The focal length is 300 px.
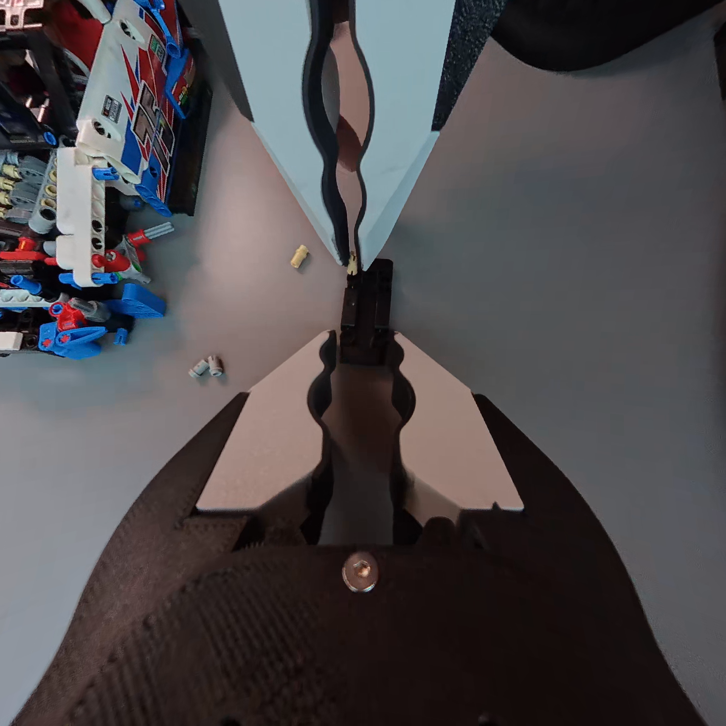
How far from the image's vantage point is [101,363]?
161 millimetres

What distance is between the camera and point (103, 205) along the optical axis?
14.3 cm

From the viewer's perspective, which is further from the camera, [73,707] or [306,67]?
[306,67]

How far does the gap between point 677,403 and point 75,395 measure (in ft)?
0.966

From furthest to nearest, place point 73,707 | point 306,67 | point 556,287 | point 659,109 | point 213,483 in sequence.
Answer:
point 659,109, point 556,287, point 306,67, point 213,483, point 73,707

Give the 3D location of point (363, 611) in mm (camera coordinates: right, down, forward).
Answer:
(0, 37, 46)

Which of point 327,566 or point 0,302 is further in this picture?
point 0,302

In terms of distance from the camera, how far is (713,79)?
0.184 meters

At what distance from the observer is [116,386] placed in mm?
157

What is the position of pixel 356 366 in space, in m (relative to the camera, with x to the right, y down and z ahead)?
(-0.003, 0.002, 0.154)

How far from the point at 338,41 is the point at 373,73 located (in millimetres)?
185

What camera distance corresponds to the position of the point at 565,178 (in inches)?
6.85

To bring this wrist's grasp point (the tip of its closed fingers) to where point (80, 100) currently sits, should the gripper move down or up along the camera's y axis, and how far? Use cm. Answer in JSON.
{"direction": "up", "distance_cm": 10.9}

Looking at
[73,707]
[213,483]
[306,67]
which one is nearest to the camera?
[73,707]

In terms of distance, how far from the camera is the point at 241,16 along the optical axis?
82 mm

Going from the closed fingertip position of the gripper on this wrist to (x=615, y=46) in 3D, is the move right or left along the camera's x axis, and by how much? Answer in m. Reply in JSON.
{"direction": "right", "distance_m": 0.153}

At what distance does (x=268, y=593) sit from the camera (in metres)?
0.047

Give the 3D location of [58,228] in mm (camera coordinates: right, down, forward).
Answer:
(-138, -61, 138)

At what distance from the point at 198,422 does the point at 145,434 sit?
2.7cm

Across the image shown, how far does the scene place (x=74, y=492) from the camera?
14.5cm

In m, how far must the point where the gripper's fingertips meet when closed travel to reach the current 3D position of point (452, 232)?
0.078

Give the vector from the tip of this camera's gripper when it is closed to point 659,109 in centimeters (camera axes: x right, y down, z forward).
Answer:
(17.7, -13.7, 2.9)

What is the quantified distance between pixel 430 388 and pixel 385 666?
6.8 centimetres

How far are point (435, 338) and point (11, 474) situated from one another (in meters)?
0.219

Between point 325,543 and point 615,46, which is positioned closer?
point 325,543

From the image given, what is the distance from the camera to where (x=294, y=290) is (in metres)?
0.166

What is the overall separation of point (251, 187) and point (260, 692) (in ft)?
0.701
